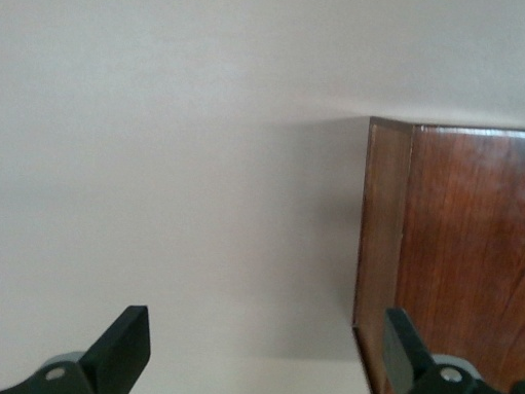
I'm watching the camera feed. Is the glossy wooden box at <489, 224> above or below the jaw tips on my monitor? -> above
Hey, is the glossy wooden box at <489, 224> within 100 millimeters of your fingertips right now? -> no
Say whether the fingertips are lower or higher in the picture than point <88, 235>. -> lower
